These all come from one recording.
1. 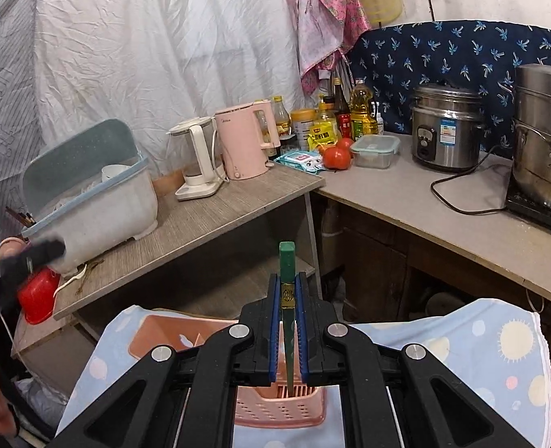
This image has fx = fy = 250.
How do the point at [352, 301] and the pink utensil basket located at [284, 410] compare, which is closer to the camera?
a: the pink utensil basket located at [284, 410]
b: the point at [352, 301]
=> a
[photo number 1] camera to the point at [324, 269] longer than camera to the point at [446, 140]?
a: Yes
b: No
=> a
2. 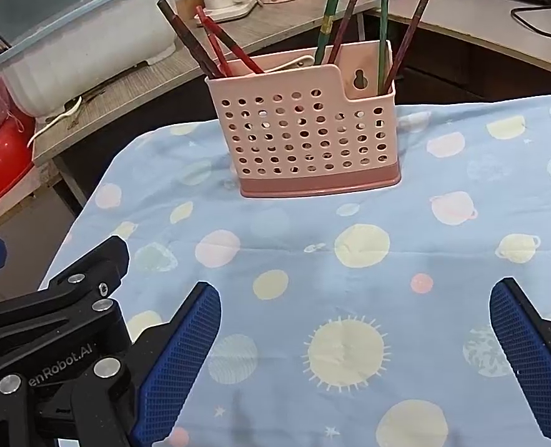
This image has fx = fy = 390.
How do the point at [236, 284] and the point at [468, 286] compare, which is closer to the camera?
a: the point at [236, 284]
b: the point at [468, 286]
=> b
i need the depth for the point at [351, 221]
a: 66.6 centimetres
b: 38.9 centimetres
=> b
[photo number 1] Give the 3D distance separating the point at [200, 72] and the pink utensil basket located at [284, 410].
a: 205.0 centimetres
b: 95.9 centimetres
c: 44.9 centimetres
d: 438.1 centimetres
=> b
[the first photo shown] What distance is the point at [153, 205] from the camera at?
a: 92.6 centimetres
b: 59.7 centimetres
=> b
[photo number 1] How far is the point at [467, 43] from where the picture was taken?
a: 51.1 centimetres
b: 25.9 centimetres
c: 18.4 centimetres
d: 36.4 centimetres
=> a
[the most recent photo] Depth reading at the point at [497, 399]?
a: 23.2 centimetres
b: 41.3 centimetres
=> a
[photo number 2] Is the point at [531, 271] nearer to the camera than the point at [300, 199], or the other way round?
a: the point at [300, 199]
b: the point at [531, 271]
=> b
